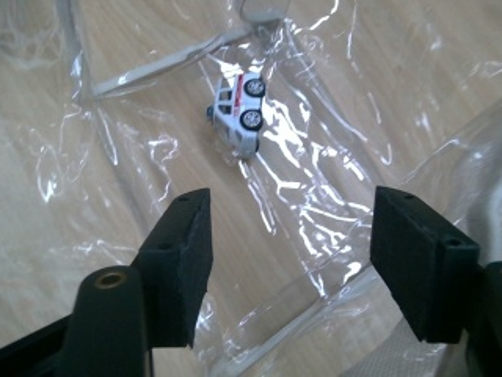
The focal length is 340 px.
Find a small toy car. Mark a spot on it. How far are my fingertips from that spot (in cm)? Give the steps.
Where the fingertips would meet: at (291, 208), depth ≈ 11.2 cm
Small toy car: at (234, 112), depth ≈ 24.6 cm
Ahead = object depth - fingertip depth = 24.6 - 11.2 = 13.4 cm
Right of the fingertips ≈ -3.0 cm
Down from the fingertips ≈ -6.1 cm
Total distance = √(ahead² + right² + down²) = √(13.4² + (-3.0)² + (-6.1)²) = 15.0 cm
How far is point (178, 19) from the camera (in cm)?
30.8
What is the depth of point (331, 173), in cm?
29.1
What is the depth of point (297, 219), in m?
0.28
